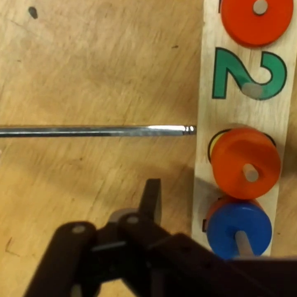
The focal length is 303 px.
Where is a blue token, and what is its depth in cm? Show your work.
Pixel: (230, 225)
Edge pixels: (206, 233), (271, 225)
Apparent span = sqrt((271 - 206)**2 + (233 - 225)**2) = 65 px
Actual span ~ 3.8 cm
Depth = focal length * actual span / apparent span = 303 * 3.8 / 65 = 17.7 cm
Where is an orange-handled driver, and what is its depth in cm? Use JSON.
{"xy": [65, 132], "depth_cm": 17.9}
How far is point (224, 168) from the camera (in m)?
0.164
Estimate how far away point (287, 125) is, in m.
0.190
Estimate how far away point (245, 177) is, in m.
0.161
